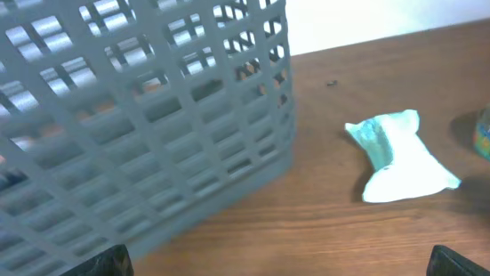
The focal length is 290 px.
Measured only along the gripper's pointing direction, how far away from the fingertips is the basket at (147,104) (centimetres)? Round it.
13 cm.
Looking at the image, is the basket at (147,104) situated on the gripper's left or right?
Left.
